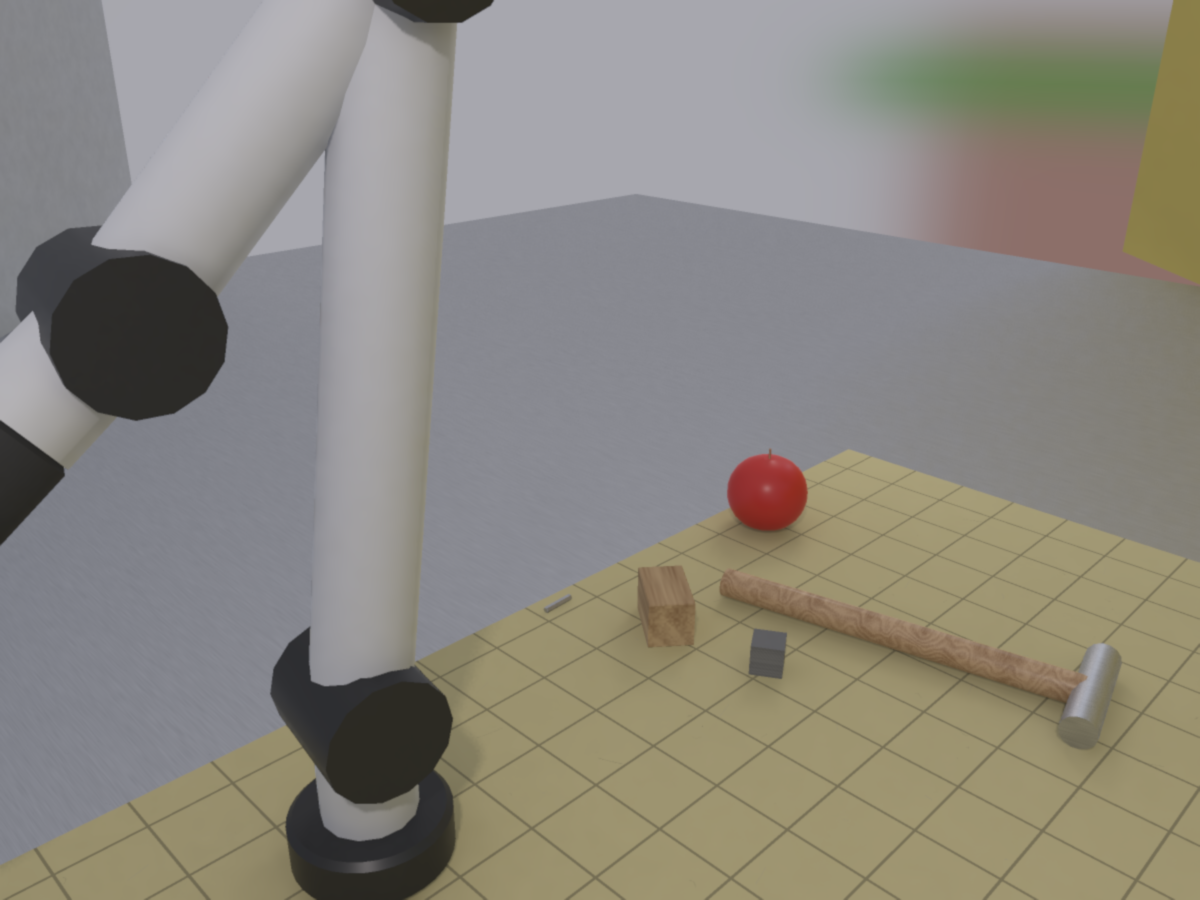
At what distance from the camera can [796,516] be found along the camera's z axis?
40.61 inches

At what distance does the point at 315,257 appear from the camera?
5252 mm

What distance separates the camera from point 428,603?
2.208m

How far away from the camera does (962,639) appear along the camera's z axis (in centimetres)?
82.8

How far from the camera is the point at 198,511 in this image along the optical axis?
260.3cm

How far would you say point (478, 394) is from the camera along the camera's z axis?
3.405 m

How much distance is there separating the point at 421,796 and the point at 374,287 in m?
0.325

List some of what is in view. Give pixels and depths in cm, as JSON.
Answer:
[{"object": "block", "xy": [767, 653], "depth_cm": 81.5}]

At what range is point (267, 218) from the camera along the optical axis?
494mm

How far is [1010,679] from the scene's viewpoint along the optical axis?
0.802m

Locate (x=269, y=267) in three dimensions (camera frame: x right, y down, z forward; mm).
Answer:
(-1596, -881, 5044)

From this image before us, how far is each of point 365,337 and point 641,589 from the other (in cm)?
43.9

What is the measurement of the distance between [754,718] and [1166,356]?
3672mm

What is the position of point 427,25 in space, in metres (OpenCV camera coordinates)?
(-0.078, -0.192, 0.473)

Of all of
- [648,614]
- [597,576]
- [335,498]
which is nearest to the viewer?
[335,498]

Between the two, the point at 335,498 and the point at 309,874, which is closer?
the point at 335,498

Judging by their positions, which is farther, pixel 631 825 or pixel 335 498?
pixel 631 825

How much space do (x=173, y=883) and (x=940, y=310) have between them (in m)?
4.221
